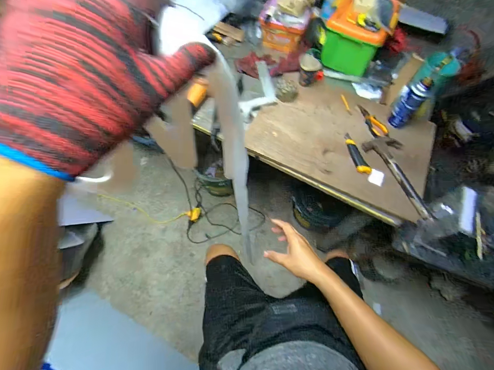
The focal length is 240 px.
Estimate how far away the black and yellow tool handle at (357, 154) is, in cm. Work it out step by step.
Edge pixels: (344, 136), (369, 174)
True size ≈ 15.1 cm
Size in the image = sqrt((369 - 344)^2 + (174 - 136)^2) = 45 px
Distance = focal length * true size / size in the image = 240 * 15.1 / 45 = 80.5 cm
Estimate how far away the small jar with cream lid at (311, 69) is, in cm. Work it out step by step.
Edge pixels: (307, 52), (307, 86)
True size ≈ 13.0 cm
Size in the image = 86 - 52 = 34 px
Distance = focal length * true size / size in the image = 240 * 13.0 / 34 = 91.8 cm
